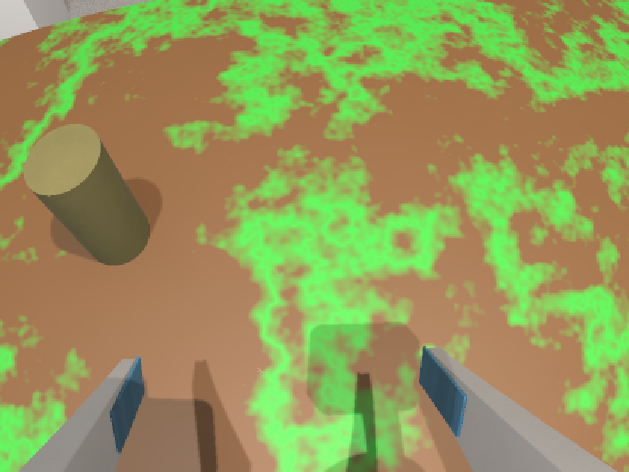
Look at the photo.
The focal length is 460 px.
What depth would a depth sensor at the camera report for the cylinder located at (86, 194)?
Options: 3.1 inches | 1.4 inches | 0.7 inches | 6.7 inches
6.7 inches
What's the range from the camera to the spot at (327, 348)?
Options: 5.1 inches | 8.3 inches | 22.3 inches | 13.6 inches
8.3 inches
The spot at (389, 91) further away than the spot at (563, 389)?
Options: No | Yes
Yes
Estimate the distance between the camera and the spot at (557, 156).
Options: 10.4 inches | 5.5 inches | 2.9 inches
10.4 inches
